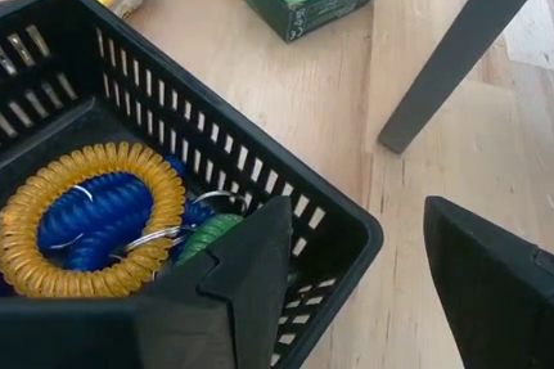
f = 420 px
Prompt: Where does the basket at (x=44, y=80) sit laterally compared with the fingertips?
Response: Left 5.0in.

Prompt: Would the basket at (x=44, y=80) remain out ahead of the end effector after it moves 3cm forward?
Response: Yes.

